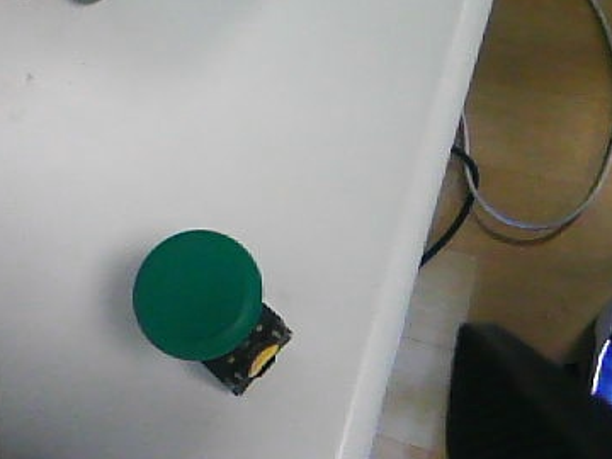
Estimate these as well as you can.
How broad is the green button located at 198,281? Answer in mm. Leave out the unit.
37

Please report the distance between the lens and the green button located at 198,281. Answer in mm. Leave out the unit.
239

